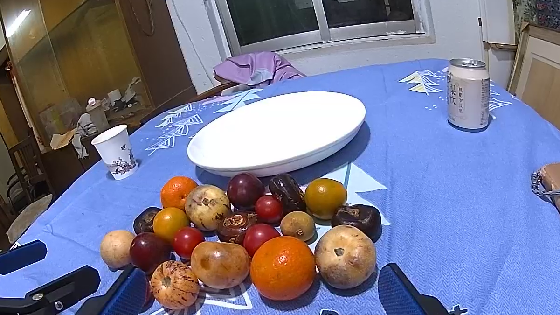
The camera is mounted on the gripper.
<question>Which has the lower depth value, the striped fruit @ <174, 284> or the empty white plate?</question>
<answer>The striped fruit</answer>
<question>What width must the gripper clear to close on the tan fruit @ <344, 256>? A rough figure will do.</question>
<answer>About 41 millimetres</answer>
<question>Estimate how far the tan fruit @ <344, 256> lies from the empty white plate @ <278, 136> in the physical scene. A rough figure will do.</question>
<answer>About 275 millimetres</answer>
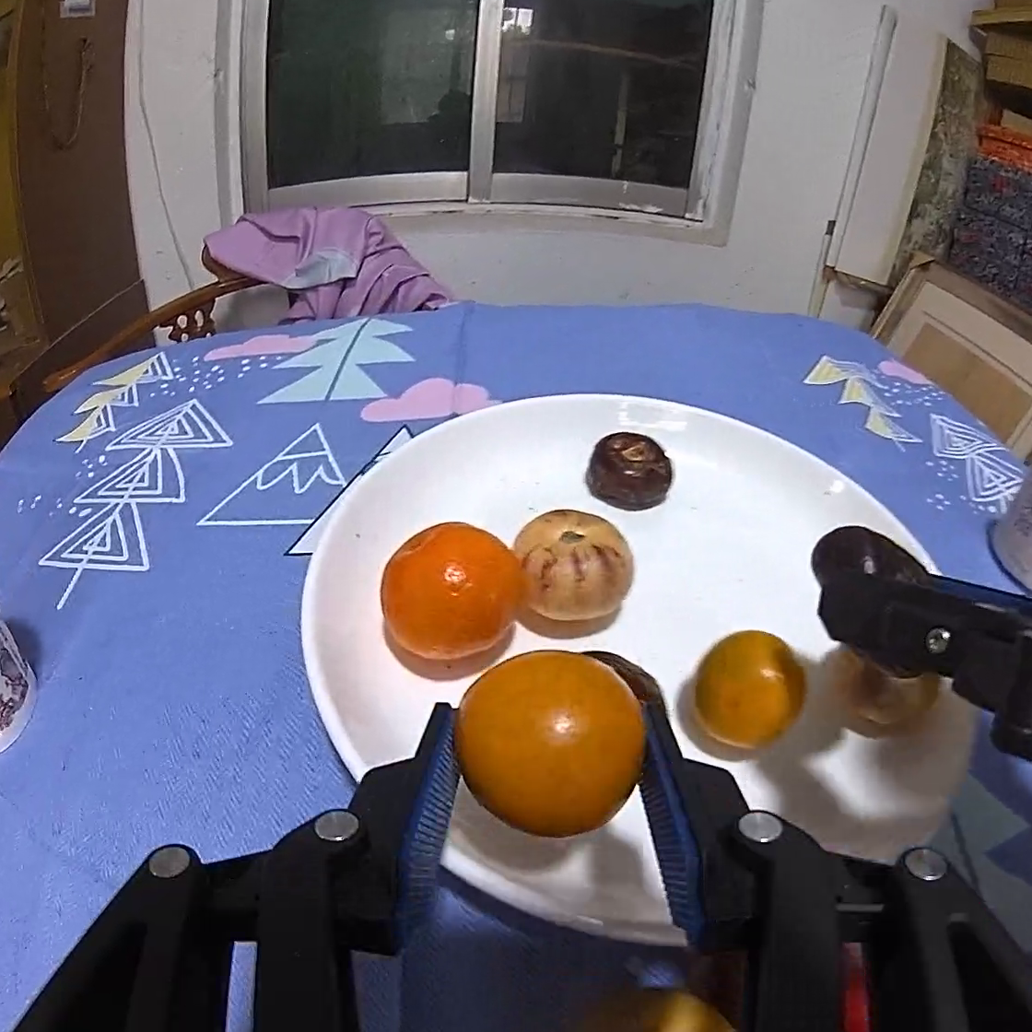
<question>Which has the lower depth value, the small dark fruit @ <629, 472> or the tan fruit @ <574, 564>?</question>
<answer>The tan fruit</answer>
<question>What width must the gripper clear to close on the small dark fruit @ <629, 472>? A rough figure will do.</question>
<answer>About 40 millimetres</answer>
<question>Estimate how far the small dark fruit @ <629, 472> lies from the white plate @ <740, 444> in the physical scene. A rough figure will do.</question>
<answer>About 71 millimetres</answer>
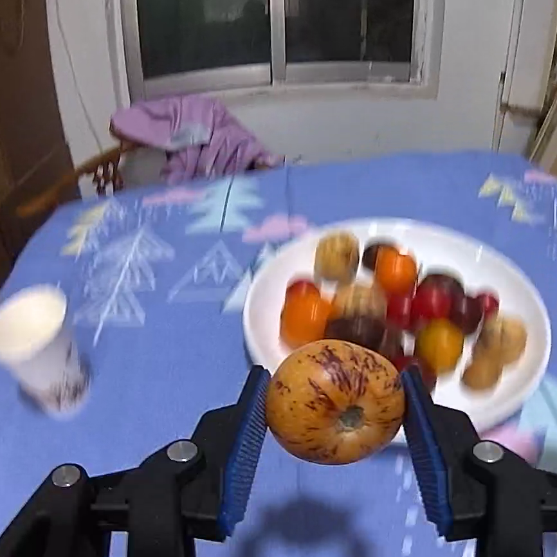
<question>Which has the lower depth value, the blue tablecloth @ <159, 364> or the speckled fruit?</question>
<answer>The speckled fruit</answer>
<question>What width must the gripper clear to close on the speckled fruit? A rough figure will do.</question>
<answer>About 39 millimetres</answer>
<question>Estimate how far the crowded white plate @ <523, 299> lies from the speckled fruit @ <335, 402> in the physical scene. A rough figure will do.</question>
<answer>About 294 millimetres</answer>
